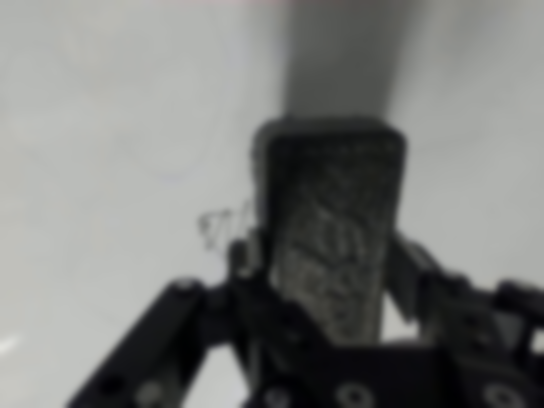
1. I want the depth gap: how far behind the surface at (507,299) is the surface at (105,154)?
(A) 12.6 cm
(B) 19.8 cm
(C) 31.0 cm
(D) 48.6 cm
A
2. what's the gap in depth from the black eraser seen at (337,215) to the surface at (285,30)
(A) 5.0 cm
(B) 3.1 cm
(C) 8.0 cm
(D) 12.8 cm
C
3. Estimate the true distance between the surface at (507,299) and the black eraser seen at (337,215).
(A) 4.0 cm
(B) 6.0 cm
B
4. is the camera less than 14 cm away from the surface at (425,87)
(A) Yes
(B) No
B
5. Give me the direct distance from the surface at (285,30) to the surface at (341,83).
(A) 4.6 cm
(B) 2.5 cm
A
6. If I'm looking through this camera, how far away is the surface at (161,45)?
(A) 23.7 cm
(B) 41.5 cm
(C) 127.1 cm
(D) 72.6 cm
A
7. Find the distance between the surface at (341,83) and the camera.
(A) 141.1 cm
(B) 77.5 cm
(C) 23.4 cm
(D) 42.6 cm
C
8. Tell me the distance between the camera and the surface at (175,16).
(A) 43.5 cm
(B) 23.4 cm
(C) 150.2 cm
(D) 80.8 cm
B
